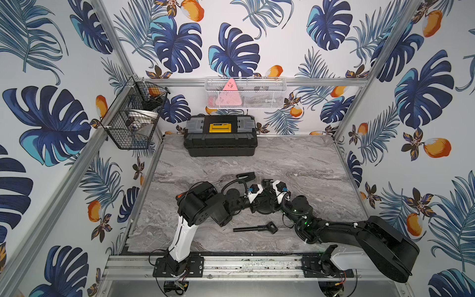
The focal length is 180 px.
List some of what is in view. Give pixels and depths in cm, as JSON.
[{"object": "pink triangular object", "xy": [229, 94], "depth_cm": 93.8}, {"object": "black plastic toolbox", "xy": [205, 135], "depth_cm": 99.3}, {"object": "black wire basket", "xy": [130, 123], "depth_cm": 85.3}]
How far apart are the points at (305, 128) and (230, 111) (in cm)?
52.4
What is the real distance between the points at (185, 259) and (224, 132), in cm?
63.0
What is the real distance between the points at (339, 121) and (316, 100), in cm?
26.1
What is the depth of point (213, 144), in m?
1.034
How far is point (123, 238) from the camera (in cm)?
87.6
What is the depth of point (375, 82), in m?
0.918
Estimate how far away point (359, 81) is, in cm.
94.7
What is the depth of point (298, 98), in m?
1.049
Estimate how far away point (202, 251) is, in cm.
80.5
